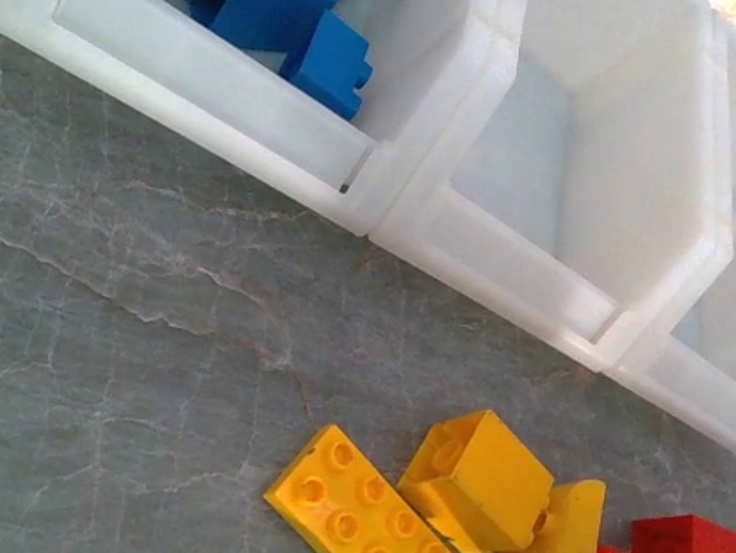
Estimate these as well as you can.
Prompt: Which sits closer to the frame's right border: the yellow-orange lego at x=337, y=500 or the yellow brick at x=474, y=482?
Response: the yellow brick

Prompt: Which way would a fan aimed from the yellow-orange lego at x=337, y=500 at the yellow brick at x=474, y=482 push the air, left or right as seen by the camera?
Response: right

